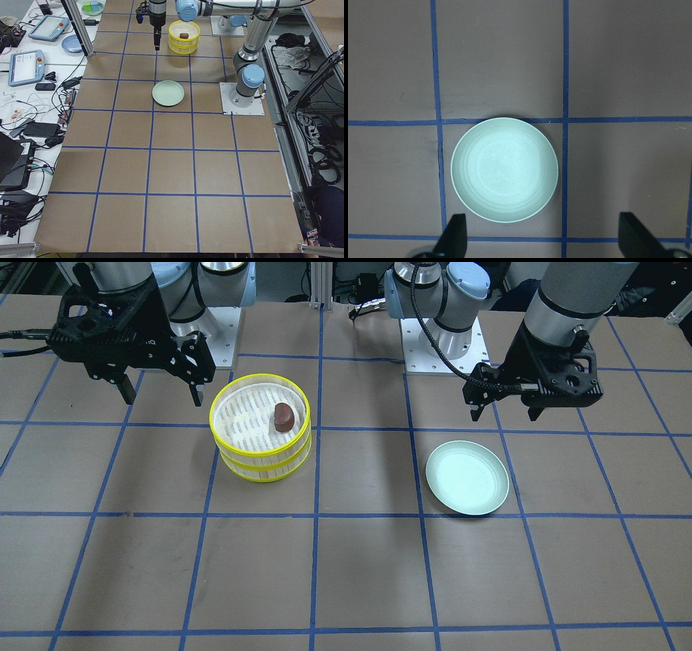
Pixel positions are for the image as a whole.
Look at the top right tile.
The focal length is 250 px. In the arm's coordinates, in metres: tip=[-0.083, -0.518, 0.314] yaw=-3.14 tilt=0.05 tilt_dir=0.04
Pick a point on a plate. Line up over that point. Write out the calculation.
Plate: at (504, 169)
Where the gripper would land: (537, 142)
Offset right in the image ≈ -0.063 m
Offset up in the image ≈ -0.054 m
Image right, in the arm's axes = (cos(yaw), sin(yaw)) = (cos(-3.14), sin(-3.14)) = (-1.000, -0.002)
Image up, in the arm's axes = (-sin(yaw), cos(yaw)) = (0.002, -1.000)
Move = offset right * image right + offset up * image up = -0.063 * (-1.000, -0.002) + (-0.054) * (0.002, -1.000) = (0.063, 0.054) m
New position = tip + move = (-0.083, -0.518) + (0.063, 0.054) = (-0.020, -0.464) m
Length of the move = sqrt(0.063^2 + 0.054^2) = 0.083 m
Lined up before moving (within 0.02 m)? 0.083 >= 0.02, so no
